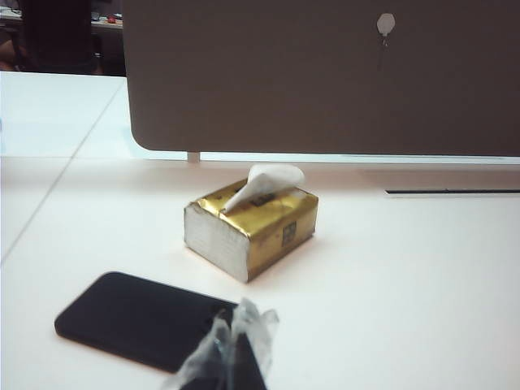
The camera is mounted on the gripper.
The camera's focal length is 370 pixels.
**How much reach is still needed along the approach axis to get level with the pack at pixel (252, 228), in cm?**
24.7

